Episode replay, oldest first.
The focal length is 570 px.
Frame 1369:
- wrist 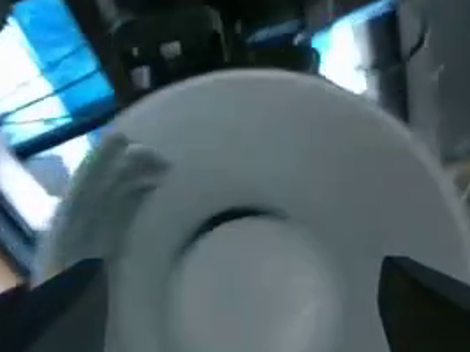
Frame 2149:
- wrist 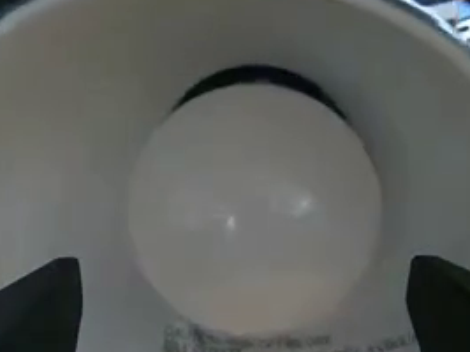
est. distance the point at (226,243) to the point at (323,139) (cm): 3.8
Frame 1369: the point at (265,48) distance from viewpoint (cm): 37.8
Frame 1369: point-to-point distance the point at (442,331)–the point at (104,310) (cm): 5.6
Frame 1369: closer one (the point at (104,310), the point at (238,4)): point at (104,310)
